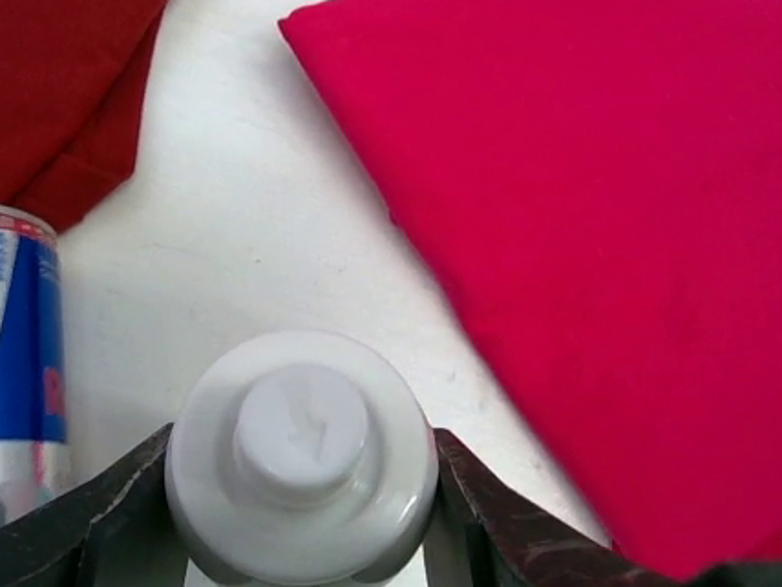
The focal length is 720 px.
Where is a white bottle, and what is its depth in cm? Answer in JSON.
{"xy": [302, 461], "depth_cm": 10.0}
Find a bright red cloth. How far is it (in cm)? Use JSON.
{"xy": [644, 132], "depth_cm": 25.6}
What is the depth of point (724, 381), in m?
0.240
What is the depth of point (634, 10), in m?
0.268
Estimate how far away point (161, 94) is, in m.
0.262
